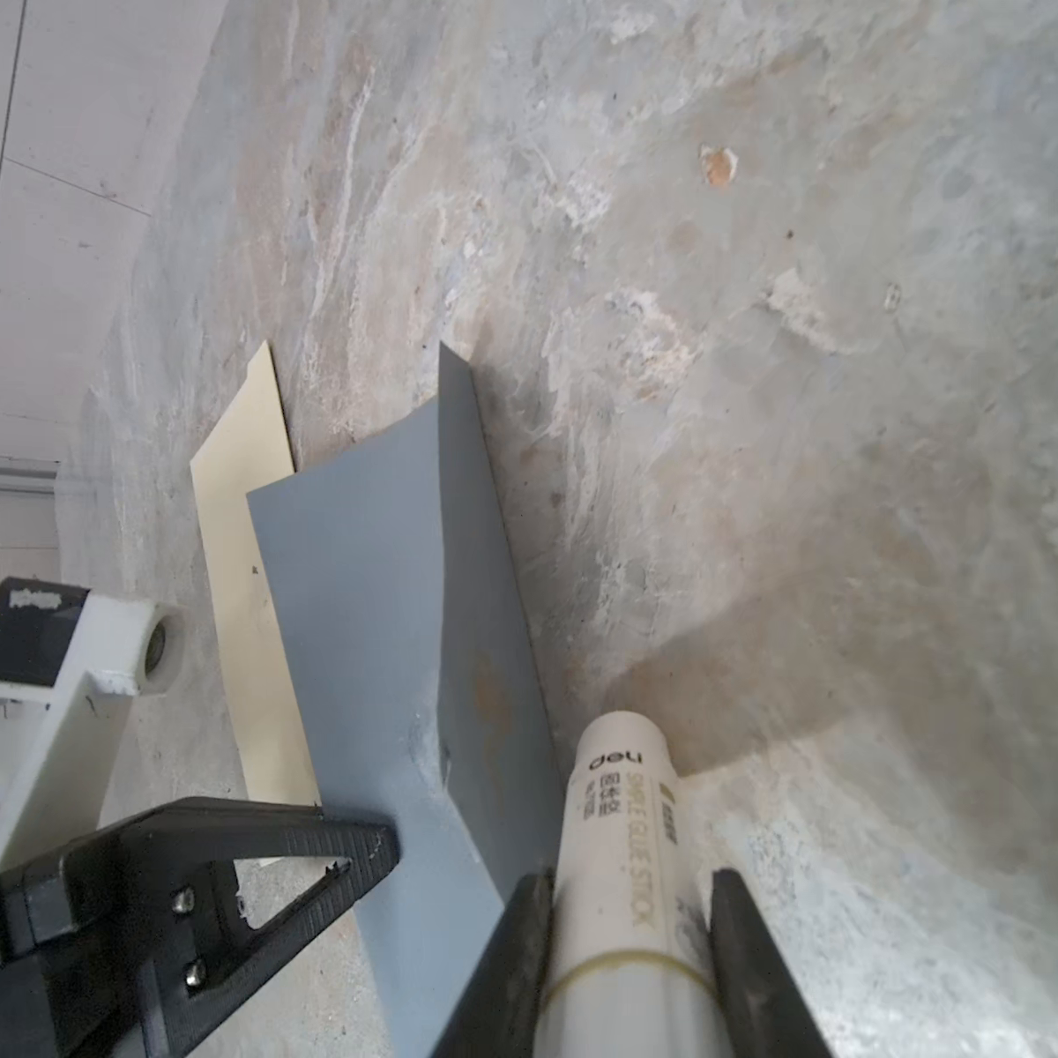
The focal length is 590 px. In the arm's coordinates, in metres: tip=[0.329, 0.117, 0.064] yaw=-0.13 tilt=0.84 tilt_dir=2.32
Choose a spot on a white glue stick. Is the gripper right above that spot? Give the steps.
White glue stick: at (631, 986)
Going straight down, the gripper lands at: (757, 814)
Error right in the picture ≈ 0.019 m (measured parallel to the ground, though from here the point appears left of the landing spot)
Error up in the picture ≈ 0.004 m
Picture right, in the arm's axes = (cos(yaw), sin(yaw)) = (cos(-0.13), sin(-0.13)) = (0.992, -0.130)
Picture up, in the arm's axes = (-sin(yaw), cos(yaw)) = (0.130, 0.992)
Move = error right × picture right + error up × picture up = 0.019 × (0.992, -0.130) + 0.004 × (0.130, 0.992) = (0.019, 0.001) m
New position = tip + move = (0.329, 0.117) + (0.019, 0.001) = (0.348, 0.118) m
Length of the move = √(0.019² + 0.001²) = 0.019 m
Lined up (within 0.02 m)? 0.019 < 0.02, so yes
